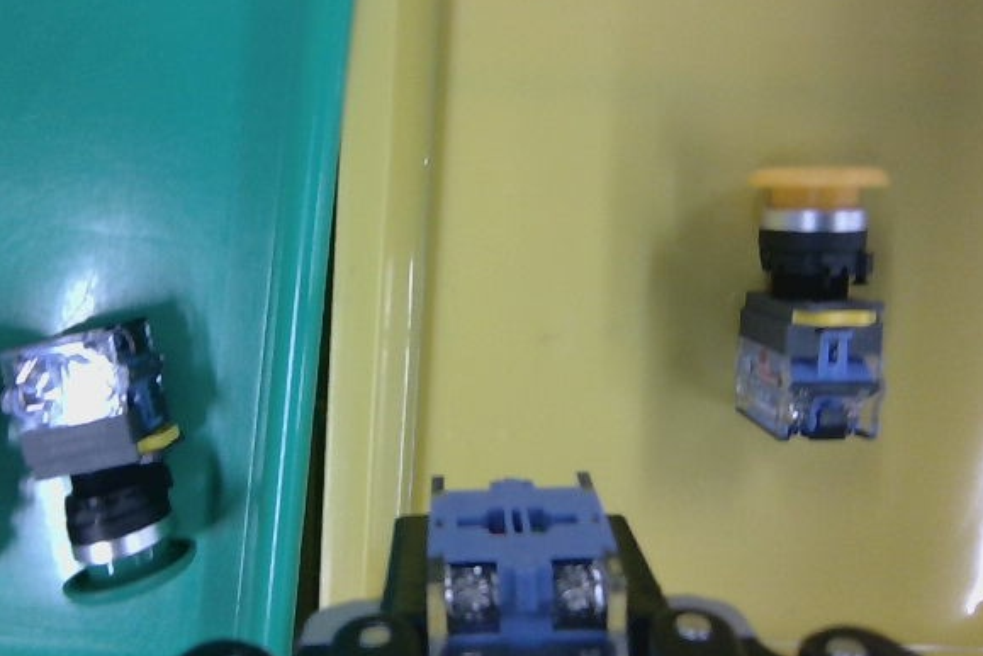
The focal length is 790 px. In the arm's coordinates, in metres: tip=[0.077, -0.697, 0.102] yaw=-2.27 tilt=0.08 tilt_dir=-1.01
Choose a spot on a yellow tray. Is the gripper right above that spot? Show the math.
Yellow tray: pixel (589, 48)
Spot straight below the gripper: (509, 563)
Error right in the image: about 0.036 m
Error up in the image: about 0.125 m
Image right, in the arm's axes = (cos(yaw), sin(yaw)) = (cos(-2.27), sin(-2.27)) = (-0.644, -0.765)
Image up, in the arm's axes = (-sin(yaw), cos(yaw)) = (0.765, -0.644)
Move = error right * image right + error up * image up = 0.036 * (-0.644, -0.765) + 0.125 * (0.765, -0.644) = (0.072, -0.108) m
Goal = tip + move = (0.077, -0.697) + (0.072, -0.108) = (0.149, -0.805) m
Length of the move = sqrt(0.072^2 + (-0.108)^2) = 0.130 m
Lined up (within 0.02 m)? 0.130 >= 0.02, so no
